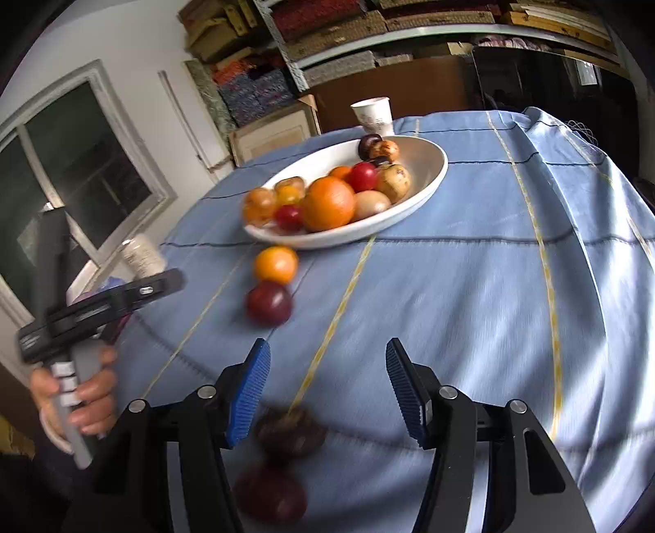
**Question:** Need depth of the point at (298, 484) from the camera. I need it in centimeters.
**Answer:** 9.9 cm.

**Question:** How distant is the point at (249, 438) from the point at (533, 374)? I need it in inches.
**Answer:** 7.2 in.

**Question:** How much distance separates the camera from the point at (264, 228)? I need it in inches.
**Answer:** 10.8 in.

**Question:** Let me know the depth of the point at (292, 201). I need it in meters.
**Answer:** 0.288 m.

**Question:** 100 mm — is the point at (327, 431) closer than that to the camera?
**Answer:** No.

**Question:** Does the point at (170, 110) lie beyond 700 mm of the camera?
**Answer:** Yes.

